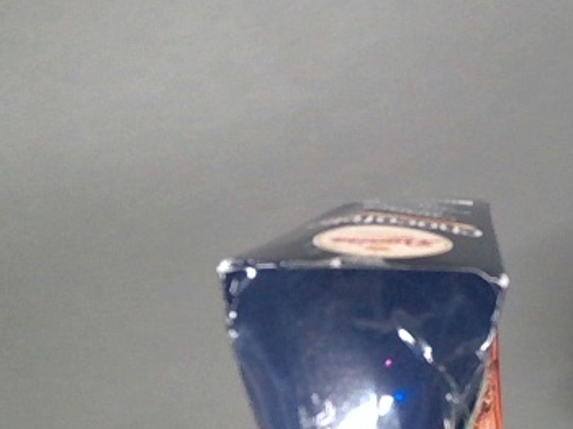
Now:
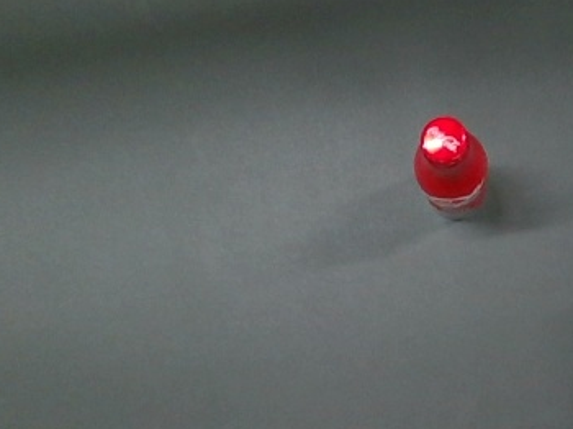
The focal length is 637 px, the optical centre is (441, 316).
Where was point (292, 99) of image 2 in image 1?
out of view
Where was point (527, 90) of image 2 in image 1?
out of view
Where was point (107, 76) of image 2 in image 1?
out of view
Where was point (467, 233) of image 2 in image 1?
out of view
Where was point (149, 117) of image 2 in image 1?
out of view
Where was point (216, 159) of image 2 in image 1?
out of view
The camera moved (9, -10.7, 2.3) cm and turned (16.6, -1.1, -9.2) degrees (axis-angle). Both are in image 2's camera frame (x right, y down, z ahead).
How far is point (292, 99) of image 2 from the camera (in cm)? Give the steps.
Match in image 1: out of view, so can't triangulate
Depth by eye: about 50.3 cm
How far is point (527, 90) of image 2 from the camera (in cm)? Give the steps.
Match in image 1: out of view, so can't triangulate
Depth by eye: about 49.5 cm
